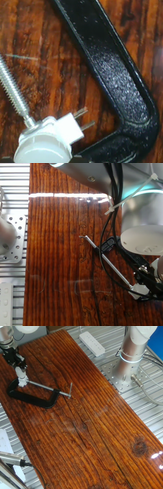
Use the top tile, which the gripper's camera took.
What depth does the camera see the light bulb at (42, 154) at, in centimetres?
That's 22.5 cm.

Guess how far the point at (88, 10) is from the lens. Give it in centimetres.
Looks like 34.8 cm.

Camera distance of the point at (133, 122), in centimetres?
35.5 cm or so.

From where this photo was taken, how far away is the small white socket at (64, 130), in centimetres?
34.7 cm.

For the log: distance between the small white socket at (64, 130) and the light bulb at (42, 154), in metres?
About 0.122 m, straight-line.

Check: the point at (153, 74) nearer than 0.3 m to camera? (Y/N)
N

